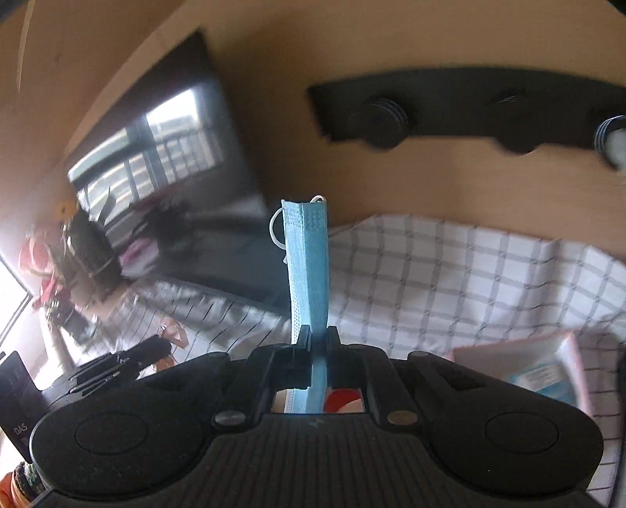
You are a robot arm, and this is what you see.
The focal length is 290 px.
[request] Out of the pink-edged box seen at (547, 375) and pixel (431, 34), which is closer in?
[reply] pixel (431, 34)
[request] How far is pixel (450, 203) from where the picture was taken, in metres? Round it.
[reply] 0.35
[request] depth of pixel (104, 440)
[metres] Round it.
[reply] 0.04
